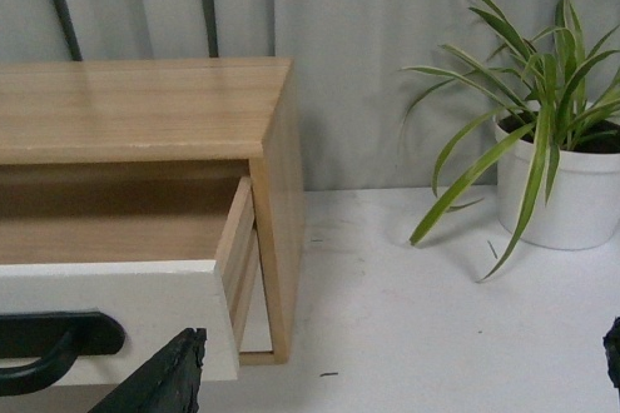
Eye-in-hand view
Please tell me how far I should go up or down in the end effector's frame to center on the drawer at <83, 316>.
down 9.0 centimeters
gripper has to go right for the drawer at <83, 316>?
no
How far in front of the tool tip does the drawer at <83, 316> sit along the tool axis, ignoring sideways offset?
about 10.8 centimeters
